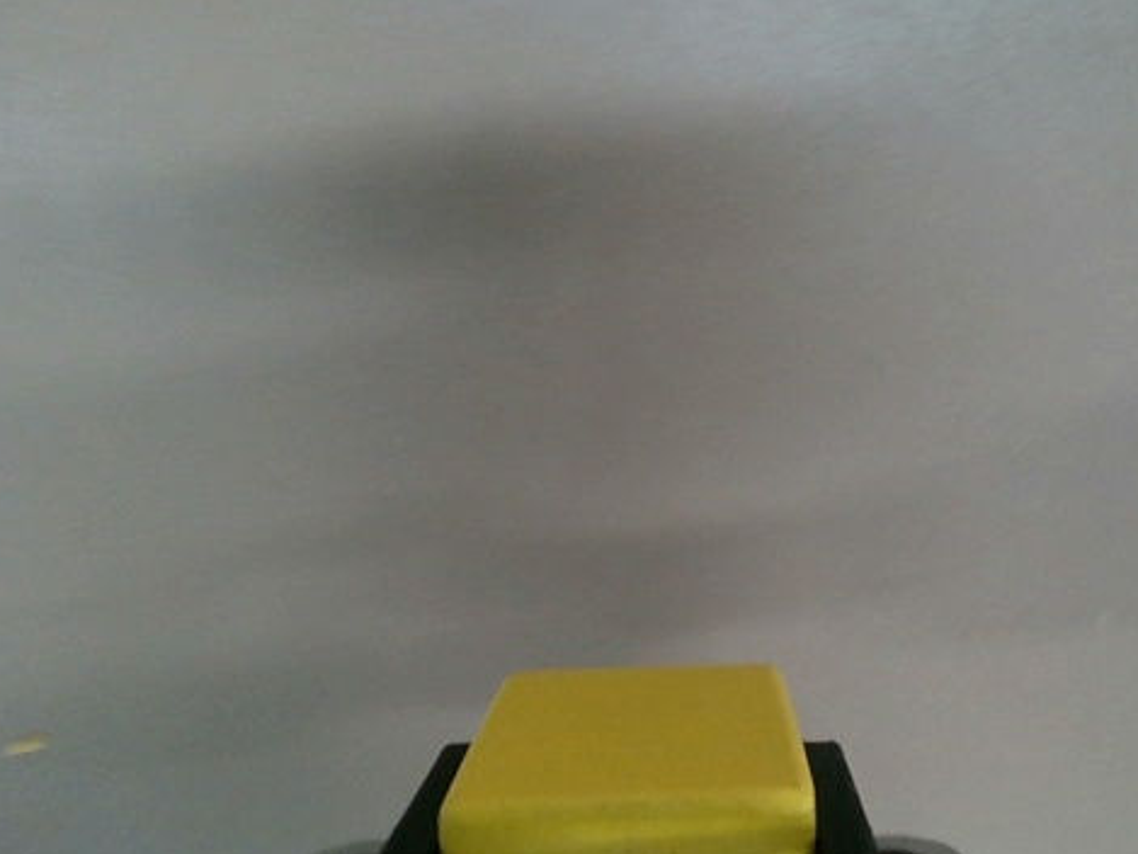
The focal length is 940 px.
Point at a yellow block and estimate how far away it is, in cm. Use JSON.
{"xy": [627, 816], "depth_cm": 11.9}
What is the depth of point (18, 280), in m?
0.227
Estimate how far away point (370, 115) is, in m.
0.213
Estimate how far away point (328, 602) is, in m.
0.258
